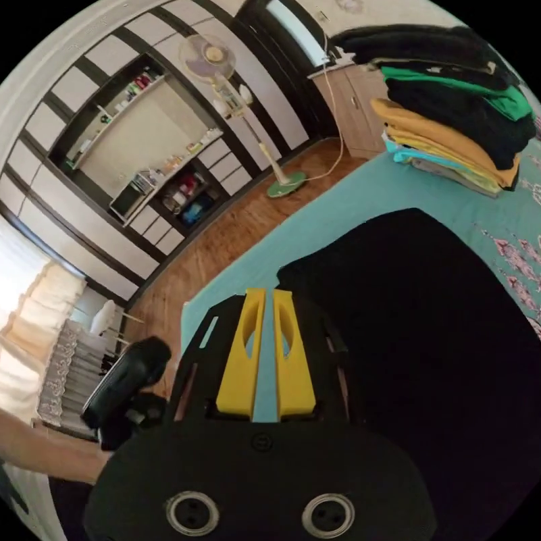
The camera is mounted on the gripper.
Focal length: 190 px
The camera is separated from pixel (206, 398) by 55 millimetres.
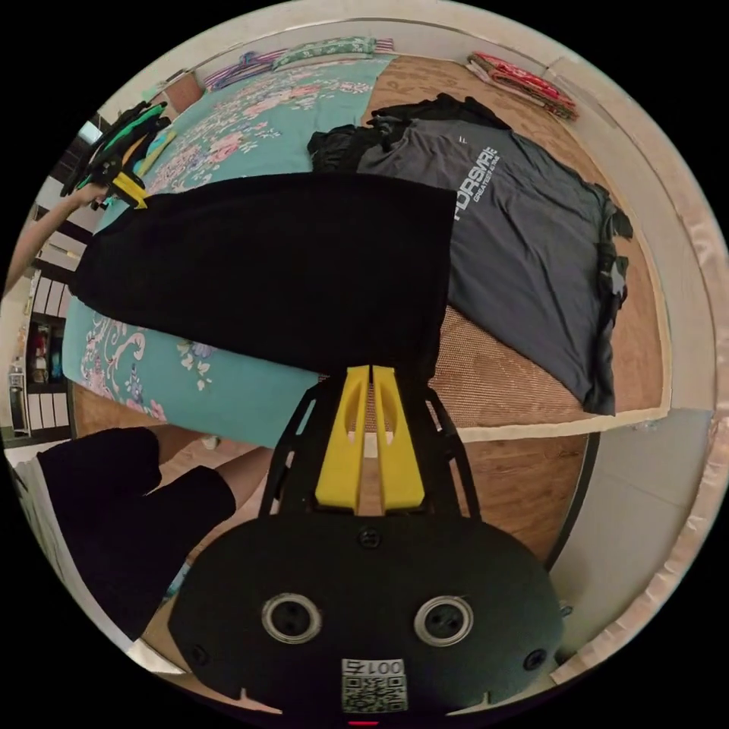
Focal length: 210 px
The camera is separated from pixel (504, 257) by 297 millimetres.
